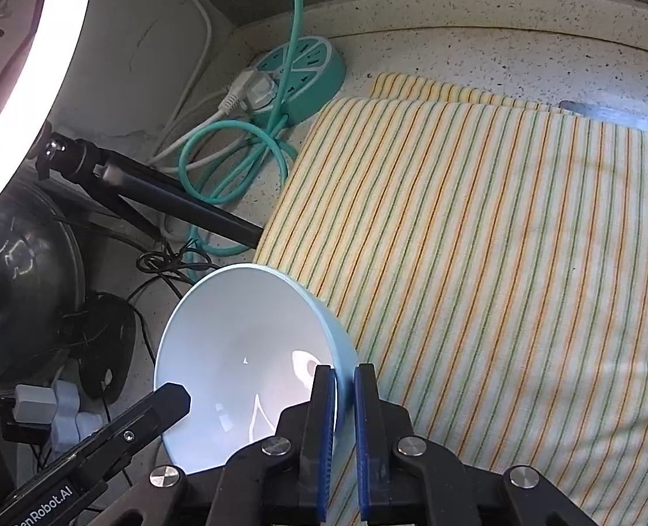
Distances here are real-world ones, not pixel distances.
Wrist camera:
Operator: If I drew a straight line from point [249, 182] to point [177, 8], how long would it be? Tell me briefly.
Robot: That's roughly 25.4 centimetres.
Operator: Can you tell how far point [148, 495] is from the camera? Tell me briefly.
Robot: 5.6 centimetres, roughly.
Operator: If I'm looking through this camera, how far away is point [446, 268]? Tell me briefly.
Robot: Depth: 18.7 centimetres.
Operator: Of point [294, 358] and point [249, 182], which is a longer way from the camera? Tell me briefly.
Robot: Point [249, 182] sits farther back.
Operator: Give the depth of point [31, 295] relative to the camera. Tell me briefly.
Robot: Roughly 37.4 centimetres.
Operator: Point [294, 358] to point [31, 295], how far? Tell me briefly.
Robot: It's about 44.3 centimetres.
